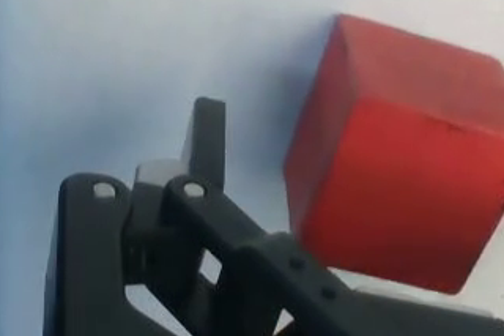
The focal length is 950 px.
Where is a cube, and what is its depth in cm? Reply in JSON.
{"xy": [413, 144], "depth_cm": 22.4}
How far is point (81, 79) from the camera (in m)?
0.269
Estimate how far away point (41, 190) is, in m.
0.291
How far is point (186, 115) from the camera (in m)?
0.276
